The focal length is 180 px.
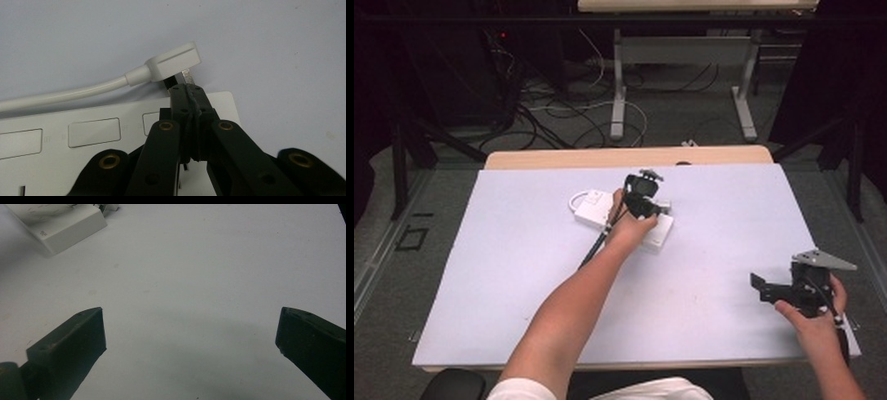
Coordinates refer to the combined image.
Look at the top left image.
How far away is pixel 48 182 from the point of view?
95 millimetres

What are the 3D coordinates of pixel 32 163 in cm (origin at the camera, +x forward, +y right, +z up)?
(9.7, -7.7, -3.7)

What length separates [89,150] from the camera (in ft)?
0.334

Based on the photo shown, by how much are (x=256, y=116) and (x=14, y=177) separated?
0.534ft

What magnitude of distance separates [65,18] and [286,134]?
0.694 ft

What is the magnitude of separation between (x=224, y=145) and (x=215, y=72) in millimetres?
103

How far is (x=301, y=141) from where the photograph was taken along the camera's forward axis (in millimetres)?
138

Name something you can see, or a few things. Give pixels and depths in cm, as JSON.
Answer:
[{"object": "flat white plug", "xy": [173, 63], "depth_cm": 11.6}]

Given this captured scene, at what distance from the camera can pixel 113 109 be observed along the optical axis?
11.0cm

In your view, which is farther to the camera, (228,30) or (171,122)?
(228,30)

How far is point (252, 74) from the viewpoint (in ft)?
0.518

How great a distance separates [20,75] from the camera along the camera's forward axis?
0.137 metres

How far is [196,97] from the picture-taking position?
89mm

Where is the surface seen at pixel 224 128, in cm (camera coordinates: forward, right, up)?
(7.2, 2.1, -1.3)

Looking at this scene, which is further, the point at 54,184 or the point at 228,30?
the point at 228,30

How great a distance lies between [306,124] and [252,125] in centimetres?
4.6

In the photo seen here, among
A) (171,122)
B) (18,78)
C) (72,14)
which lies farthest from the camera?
(72,14)

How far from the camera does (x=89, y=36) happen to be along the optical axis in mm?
154
